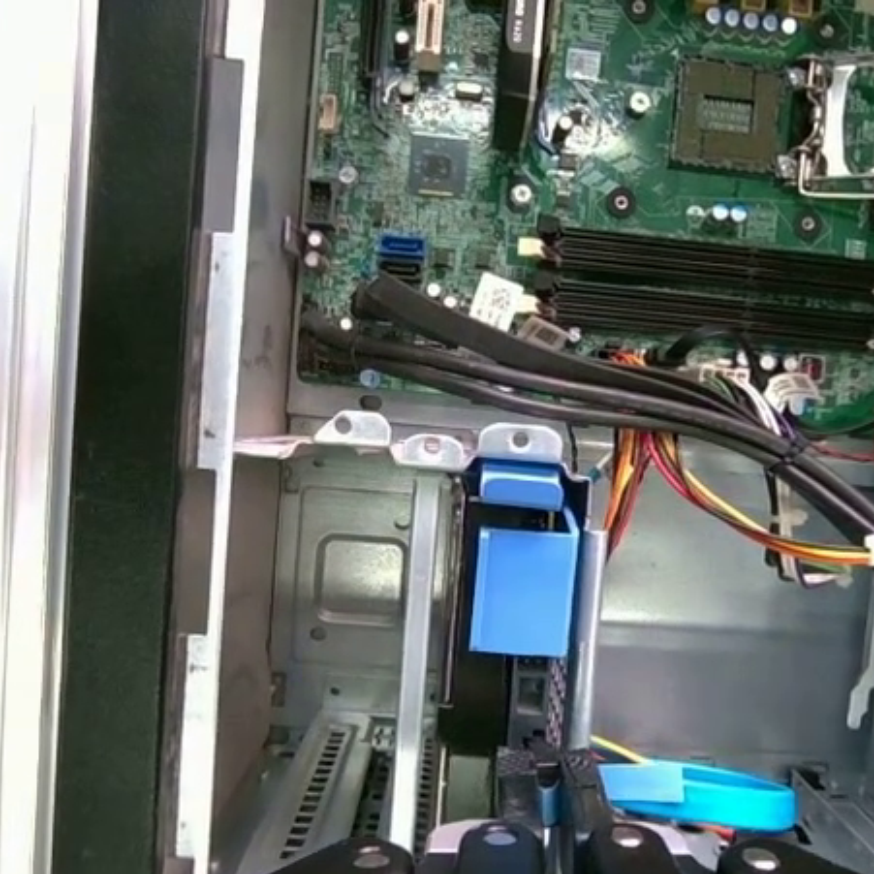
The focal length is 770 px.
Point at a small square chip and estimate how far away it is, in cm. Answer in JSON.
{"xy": [729, 101], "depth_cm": 29.7}
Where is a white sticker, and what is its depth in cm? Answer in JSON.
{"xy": [497, 295], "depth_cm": 22.6}
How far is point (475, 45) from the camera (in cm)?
29.0
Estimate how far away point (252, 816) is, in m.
0.23
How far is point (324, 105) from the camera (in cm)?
28.8
